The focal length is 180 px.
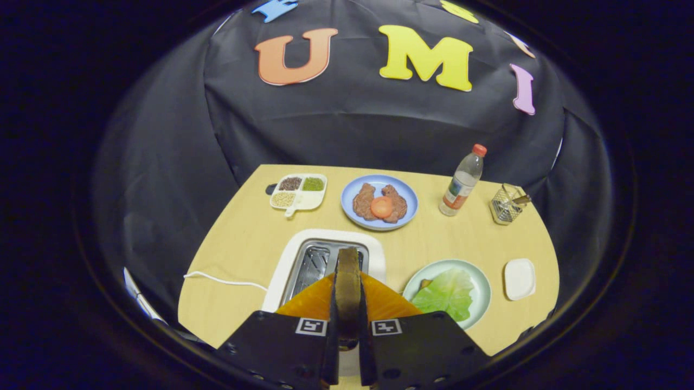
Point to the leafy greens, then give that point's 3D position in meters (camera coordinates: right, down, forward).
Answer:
[447,293], at (0.175, 0.201, 0.236)

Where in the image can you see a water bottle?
(462, 184)

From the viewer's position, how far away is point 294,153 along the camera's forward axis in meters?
0.696

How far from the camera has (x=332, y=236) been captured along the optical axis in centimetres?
20.2

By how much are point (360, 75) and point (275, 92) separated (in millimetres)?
323

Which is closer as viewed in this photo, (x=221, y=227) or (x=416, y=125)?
(x=221, y=227)

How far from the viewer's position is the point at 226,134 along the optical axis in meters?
0.598

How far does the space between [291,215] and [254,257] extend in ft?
0.515

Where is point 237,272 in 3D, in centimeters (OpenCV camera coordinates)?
(-26.4, 19.5, 29.9)

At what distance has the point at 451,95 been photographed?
450mm

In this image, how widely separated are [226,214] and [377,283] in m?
0.510

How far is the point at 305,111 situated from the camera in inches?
22.19

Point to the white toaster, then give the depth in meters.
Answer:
[290,265], 0.169 meters

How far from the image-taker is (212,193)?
0.651m

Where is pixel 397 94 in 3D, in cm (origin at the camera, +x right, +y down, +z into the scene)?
(16.1, -42.2, 49.7)

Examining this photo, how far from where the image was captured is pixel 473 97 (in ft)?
1.393

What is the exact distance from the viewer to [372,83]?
477 mm

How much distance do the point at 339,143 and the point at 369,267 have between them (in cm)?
59.5

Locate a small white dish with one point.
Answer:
(519, 277)

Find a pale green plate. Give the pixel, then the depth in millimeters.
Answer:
(483, 286), 239 millimeters

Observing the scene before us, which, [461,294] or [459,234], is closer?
[461,294]

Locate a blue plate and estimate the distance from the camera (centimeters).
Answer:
(350,191), 48.7 centimeters
